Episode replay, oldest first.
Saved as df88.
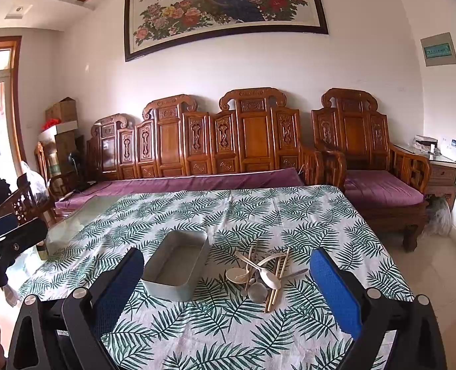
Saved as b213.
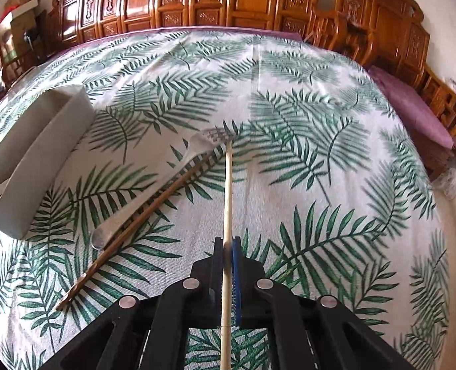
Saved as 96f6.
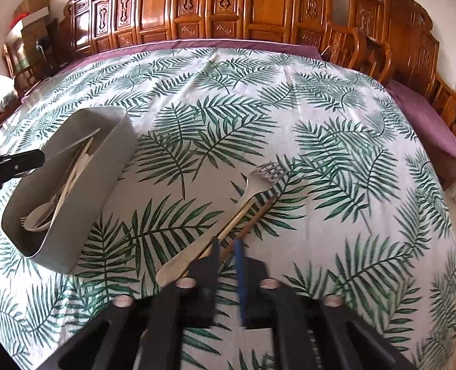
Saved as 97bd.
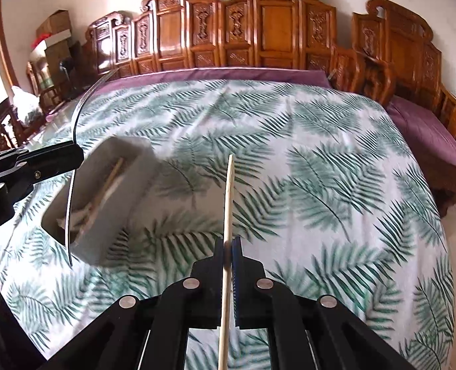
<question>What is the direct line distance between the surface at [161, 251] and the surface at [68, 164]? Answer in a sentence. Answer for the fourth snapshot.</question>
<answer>A string stretched from the surface at [161, 251] to the surface at [68, 164] would measure 0.16m.</answer>
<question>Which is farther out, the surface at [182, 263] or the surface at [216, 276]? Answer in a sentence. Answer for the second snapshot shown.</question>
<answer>Between the surface at [216, 276] and the surface at [182, 263], the one that lies farther from the camera is the surface at [182, 263].</answer>
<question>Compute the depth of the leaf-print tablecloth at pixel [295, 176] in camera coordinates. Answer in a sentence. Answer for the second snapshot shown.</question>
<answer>Looking through the camera, the leaf-print tablecloth at pixel [295, 176] is about 0.19m away.</answer>
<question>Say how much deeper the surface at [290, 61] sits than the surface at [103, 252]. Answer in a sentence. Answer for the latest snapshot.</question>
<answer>Behind the surface at [103, 252], at a greater camera distance, sits the surface at [290, 61], by 0.79m.</answer>
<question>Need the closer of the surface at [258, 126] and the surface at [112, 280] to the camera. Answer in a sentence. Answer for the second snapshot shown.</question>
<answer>Between the surface at [258, 126] and the surface at [112, 280], the lens is nearest to the surface at [112, 280].</answer>
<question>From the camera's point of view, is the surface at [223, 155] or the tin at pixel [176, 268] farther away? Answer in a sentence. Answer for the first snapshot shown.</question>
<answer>Between the tin at pixel [176, 268] and the surface at [223, 155], the greater distance from the camera belongs to the surface at [223, 155].</answer>
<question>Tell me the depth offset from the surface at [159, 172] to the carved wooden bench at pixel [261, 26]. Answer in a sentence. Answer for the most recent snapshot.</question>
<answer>The distance from the camera to the carved wooden bench at pixel [261, 26] minus the distance to the surface at [159, 172] comes out to 0.60m.</answer>
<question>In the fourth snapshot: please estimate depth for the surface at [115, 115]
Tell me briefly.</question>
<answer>The depth at the surface at [115, 115] is 0.53m.</answer>
